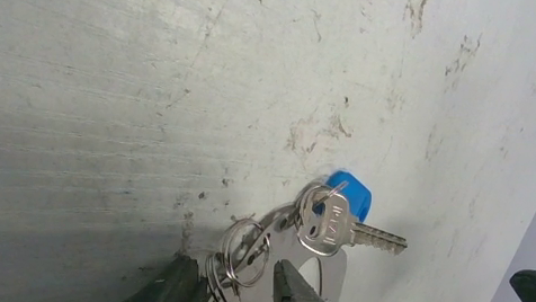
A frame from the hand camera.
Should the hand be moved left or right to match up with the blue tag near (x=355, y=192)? right
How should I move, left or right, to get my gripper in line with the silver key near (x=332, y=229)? right
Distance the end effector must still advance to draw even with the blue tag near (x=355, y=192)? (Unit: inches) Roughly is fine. 2 inches
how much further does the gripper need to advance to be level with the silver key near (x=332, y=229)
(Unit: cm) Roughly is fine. 4 centimeters
